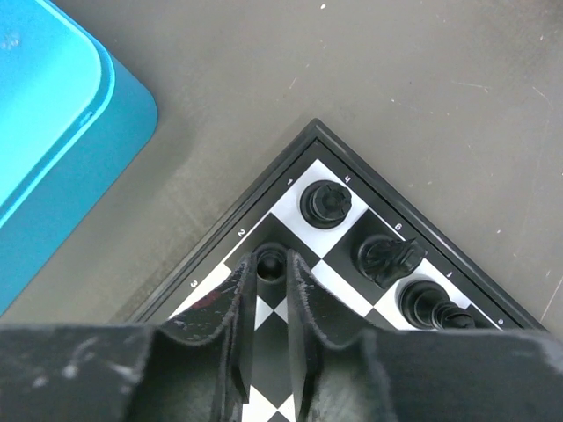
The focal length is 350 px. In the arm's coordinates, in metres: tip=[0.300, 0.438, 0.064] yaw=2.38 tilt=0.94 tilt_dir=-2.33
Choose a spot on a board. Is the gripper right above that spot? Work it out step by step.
Board: pixel (265, 215)
Where the gripper would land: (273, 258)
Offset right in the image: about -0.004 m
Offset up in the image: about 0.021 m
Image right, in the arm's axes = (cos(yaw), sin(yaw)) = (cos(2.38), sin(2.38)) = (-0.724, 0.690)
Image up, in the arm's axes = (-sin(yaw), cos(yaw)) = (-0.690, -0.724)
Move = offset right * image right + offset up * image up = -0.004 * (-0.724, 0.690) + 0.021 * (-0.690, -0.724) = (-0.012, -0.018) m
New position = tip + move = (0.300, 0.438) + (-0.012, -0.018) = (0.288, 0.420) m
Distance to move = sqrt((-0.012)^2 + (-0.018)^2) = 0.022 m
Lined up (within 0.02 m)? 0.022 >= 0.02, so no
